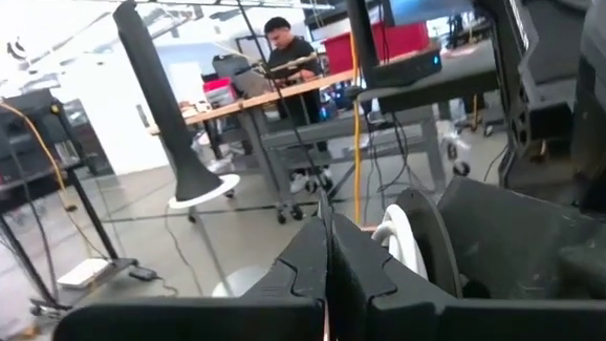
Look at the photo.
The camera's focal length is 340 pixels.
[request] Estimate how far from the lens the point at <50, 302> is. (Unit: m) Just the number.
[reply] 2.22
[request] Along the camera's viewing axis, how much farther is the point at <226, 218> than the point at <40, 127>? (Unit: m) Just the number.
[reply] 1.05
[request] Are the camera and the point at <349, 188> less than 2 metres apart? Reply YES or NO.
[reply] NO
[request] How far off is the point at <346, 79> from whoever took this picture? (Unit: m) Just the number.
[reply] 1.92
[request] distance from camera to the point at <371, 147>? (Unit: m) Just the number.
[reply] 2.15
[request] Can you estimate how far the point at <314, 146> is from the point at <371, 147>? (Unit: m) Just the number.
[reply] 0.54
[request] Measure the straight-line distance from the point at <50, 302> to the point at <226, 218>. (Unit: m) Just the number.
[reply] 1.41
